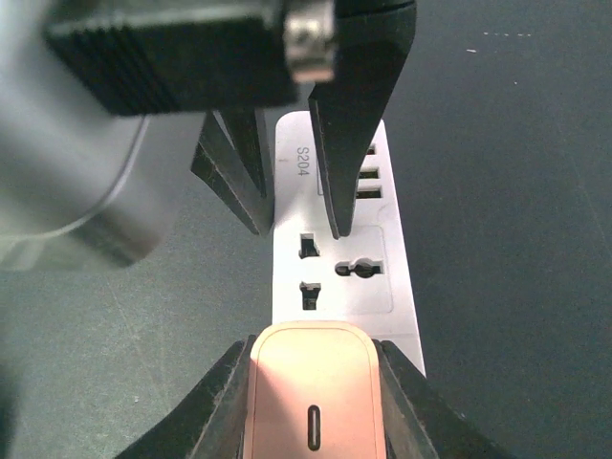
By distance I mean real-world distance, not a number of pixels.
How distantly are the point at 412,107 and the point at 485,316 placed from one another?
4.74 inches

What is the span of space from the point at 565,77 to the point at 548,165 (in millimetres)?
70

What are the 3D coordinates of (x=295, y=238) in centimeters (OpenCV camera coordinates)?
(-0.2, 0.3, 14.4)

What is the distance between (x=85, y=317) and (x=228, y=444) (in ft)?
0.41

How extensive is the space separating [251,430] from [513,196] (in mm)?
165

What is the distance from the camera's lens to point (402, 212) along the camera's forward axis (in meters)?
0.18

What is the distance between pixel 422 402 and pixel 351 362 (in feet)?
0.07

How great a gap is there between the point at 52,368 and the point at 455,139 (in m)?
0.22

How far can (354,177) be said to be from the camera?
0.11 meters

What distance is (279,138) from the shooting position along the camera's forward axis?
167 mm

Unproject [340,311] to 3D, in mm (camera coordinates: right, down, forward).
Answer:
(13, 27, 128)

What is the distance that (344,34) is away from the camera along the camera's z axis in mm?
72

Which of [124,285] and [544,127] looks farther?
[544,127]

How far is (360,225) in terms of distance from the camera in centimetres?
14.4

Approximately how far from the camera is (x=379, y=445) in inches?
3.01

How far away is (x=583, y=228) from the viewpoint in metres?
0.17

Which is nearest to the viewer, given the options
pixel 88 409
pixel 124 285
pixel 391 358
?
pixel 391 358

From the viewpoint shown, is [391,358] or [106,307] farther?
[106,307]

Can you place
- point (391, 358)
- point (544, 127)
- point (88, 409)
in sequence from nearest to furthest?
point (391, 358)
point (88, 409)
point (544, 127)

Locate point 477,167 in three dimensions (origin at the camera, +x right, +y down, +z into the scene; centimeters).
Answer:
(9.0, -3.2, 19.1)

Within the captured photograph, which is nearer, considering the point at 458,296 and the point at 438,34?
the point at 458,296

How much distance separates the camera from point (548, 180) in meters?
0.19

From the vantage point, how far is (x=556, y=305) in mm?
156
